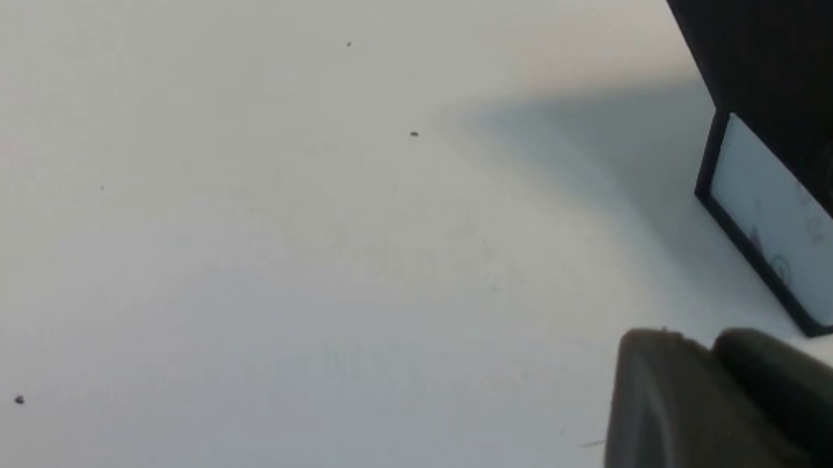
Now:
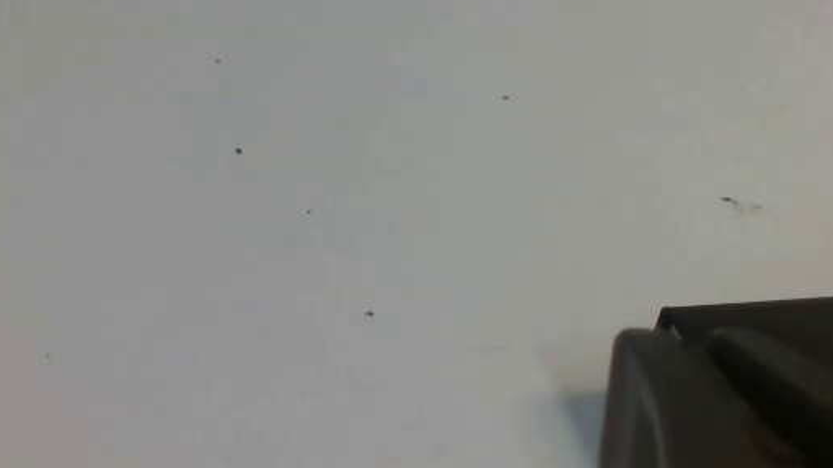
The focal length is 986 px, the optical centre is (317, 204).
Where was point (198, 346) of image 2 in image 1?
[260, 141]
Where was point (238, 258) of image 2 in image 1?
[295, 60]
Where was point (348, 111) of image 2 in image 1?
out of view
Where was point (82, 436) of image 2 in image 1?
[155, 224]
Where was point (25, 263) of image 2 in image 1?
[87, 74]
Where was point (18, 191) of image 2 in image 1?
[74, 10]
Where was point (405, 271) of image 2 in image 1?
[464, 64]
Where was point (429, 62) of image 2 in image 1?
out of view
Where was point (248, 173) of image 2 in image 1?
out of view
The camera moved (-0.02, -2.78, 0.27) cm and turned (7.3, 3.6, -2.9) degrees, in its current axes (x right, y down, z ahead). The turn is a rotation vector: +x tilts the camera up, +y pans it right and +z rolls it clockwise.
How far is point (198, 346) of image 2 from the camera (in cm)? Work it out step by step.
Same point in image 1: (260, 141)
Lens distortion: small
Corrected for the turn = (260, 141) rotated by (-7.3, -3.6, 2.9) degrees = (198, 262)
Disparity in y = 262 − 346 = -84 px
Pixels from centre = 262 − 204 = 58 px
Depth = (focal length × move down − pixels from centre × move ahead) ÷ disparity = (986 × (-2.78) − 58 × 0.27) ÷ (-84) = (-2741.08 − 15.66) ÷ (-84) = -2756.74 ÷ (-84) = 32.8 cm
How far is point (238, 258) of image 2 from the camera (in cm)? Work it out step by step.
Same point in image 1: (295, 60)
Lens distortion: small
Corrected for the turn = (295, 60) rotated by (-7.3, -3.6, 2.9) degrees = (237, 184)
Disparity in y = 184 − 258 = -74 px
Pixels from centre = 184 − 204 = -20 px
Depth = (focal length × move down − pixels from centre × move ahead) ÷ disparity = (986 × (-2.78) − (-20) × 0.27) ÷ (-74) = (-2741.08 − (-5.4)) ÷ (-74) = -2735.68 ÷ (-74) = 37.0 cm
